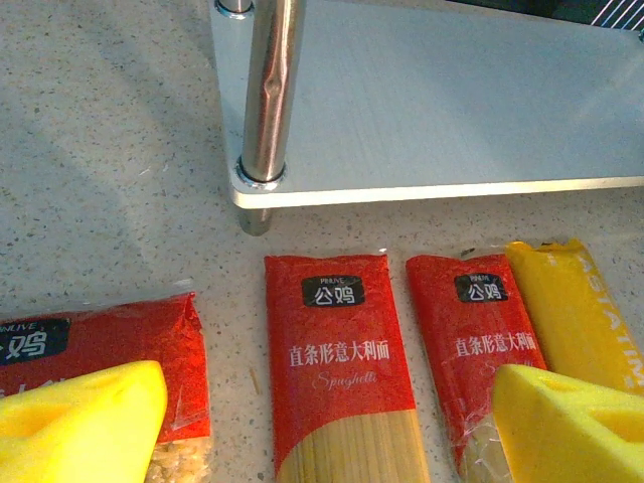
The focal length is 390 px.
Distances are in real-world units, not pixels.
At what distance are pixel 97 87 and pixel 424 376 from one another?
0.341m

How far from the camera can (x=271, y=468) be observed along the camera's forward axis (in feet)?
0.722

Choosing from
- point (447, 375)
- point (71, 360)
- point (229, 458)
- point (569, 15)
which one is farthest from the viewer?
point (569, 15)

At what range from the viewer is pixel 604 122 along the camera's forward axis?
13.39 inches

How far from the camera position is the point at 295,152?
24.9cm

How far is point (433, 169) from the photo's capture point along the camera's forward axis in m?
0.268

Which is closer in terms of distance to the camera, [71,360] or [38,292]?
[71,360]

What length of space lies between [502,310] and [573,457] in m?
0.220

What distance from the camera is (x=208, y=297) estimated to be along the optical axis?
0.259m

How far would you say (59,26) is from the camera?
34.3cm

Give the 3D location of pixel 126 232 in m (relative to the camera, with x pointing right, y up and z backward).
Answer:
(-0.134, 0.005, -0.267)

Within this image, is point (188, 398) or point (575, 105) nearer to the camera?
point (188, 398)

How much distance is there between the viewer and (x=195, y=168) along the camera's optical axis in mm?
304

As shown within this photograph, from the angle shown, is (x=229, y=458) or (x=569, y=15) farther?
(x=569, y=15)

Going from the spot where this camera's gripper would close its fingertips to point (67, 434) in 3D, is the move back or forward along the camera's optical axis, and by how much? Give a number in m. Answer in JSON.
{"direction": "back", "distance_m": 0.032}

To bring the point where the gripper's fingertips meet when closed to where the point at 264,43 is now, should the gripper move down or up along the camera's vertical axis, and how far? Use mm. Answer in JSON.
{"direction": "up", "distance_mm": 114}

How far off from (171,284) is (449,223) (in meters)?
0.225

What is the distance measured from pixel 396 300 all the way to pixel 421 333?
2.9cm

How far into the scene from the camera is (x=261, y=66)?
16.6 centimetres

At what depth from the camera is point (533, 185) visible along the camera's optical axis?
11.41 inches

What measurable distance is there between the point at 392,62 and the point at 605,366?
0.272 m

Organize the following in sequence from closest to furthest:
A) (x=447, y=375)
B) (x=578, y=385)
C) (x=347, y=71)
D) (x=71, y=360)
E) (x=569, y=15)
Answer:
(x=578, y=385)
(x=71, y=360)
(x=447, y=375)
(x=347, y=71)
(x=569, y=15)

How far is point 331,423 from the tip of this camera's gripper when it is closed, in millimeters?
137

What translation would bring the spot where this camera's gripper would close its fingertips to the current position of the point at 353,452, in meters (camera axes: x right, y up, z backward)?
(0.016, -0.079, -0.116)

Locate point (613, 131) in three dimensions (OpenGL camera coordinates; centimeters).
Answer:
(25.3, 9.5, -33.6)

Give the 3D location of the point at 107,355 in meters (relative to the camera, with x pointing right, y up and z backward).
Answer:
(-0.104, -0.055, -0.188)

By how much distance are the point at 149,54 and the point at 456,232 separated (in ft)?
1.030
